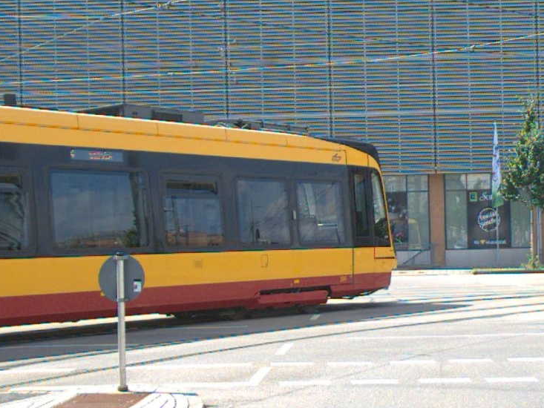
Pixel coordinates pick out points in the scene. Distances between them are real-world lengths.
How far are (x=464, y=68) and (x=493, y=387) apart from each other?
51177 millimetres

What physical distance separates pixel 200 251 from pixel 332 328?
9.95ft

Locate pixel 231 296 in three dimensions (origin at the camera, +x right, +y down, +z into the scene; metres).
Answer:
(-0.69, 1.54, 21.23)

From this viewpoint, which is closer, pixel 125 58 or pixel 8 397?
pixel 8 397

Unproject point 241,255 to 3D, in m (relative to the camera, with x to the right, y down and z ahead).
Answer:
(-0.52, 0.87, 21.36)

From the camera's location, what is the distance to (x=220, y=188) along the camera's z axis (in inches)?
966

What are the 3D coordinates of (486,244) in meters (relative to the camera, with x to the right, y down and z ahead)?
(11.11, 1.99, 61.52)

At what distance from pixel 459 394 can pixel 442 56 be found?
51792 millimetres

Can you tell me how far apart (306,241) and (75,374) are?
9798mm

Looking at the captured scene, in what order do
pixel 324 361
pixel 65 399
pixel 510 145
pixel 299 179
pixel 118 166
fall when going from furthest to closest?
pixel 510 145, pixel 299 179, pixel 118 166, pixel 324 361, pixel 65 399

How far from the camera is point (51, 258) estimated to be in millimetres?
18209

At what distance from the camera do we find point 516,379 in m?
11.9

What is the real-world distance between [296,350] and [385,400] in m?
4.66

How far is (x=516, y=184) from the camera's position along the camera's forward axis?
52084 millimetres

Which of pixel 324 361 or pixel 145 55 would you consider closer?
pixel 324 361

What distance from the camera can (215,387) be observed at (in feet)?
39.1

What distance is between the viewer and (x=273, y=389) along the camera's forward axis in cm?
1177

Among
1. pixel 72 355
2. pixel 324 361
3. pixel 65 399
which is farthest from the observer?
pixel 72 355

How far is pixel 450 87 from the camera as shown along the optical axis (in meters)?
61.5

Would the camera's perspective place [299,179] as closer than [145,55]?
Yes

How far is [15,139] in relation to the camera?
1806 centimetres

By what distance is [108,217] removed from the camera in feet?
70.5

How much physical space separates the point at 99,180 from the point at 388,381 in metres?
11.4
